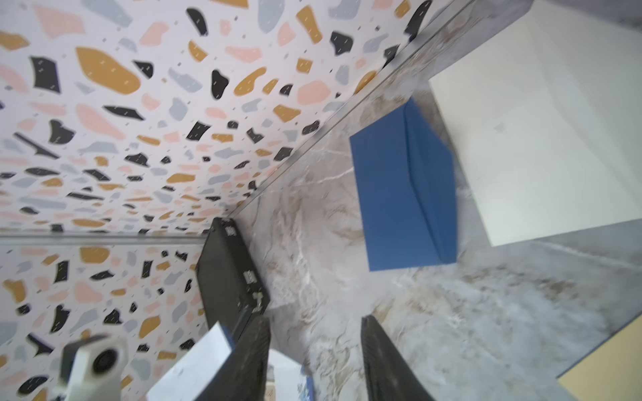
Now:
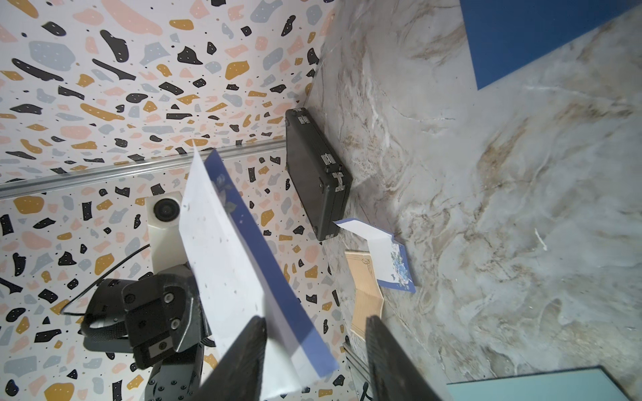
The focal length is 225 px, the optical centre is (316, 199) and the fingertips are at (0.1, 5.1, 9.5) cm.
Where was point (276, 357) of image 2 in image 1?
out of view
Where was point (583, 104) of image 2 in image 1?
[415, 302]
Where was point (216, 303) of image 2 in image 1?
out of view
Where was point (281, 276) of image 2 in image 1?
out of view
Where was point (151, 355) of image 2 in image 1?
out of view
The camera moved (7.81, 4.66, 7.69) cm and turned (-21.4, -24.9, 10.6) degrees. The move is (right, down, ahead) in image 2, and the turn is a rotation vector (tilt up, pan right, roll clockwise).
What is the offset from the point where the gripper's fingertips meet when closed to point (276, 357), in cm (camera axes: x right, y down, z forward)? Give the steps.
Match in image 1: out of view, so can't triangulate
Depth: about 9.4 cm
Right of the camera: about -1.7 cm
Down from the camera: about 6.2 cm
From the fingertips = (right, down, depth) - fingertips = (-1.7, 6.2, 9.4) - (0.1, 5.1, 9.5) = (-1.8, 1.1, -0.1) cm
Would closing now pinch that exact spot? yes
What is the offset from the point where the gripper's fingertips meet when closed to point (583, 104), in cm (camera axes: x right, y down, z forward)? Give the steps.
Match in image 1: (415, 302)
Lens distortion: small, but non-square pixels can throw off triangulation
Depth: about 15.2 cm
Right of the camera: about 18.1 cm
Down from the camera: about -5.9 cm
From the fingertips = (right, down, depth) - fingertips = (18.1, -5.9, 15.2) - (0.1, 5.1, 9.5) = (18.0, -11.0, 5.7) cm
Would closing now pinch that exact spot? no
